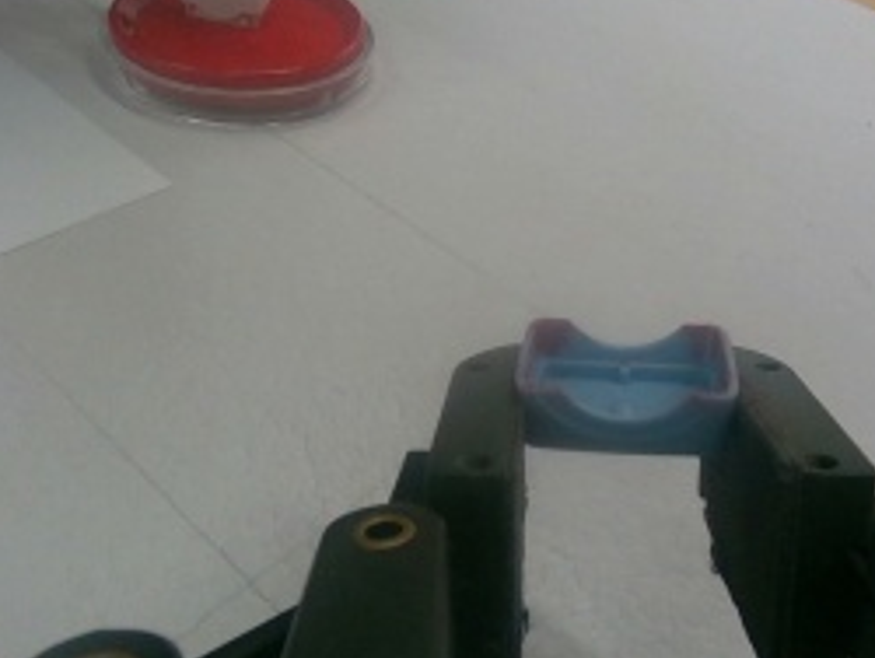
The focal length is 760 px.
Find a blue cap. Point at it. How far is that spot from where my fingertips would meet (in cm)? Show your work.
Where the fingertips would meet: at (608, 411), depth ≈ 11.2 cm
Blue cap: at (621, 383), depth ≈ 8.3 cm
Forward = object depth − fingertip depth = 8.3 − 11.2 = -2.9 cm
Right of the fingertips ≈ -0.1 cm
Down from the fingertips ≈ -0.5 cm
Distance = √(forward² + right² + down²) = √((-2.9)² + (-0.1)² + (-0.5)²) = 2.9 cm
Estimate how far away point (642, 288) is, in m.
0.205
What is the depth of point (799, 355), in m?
0.197
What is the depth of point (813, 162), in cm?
26.4
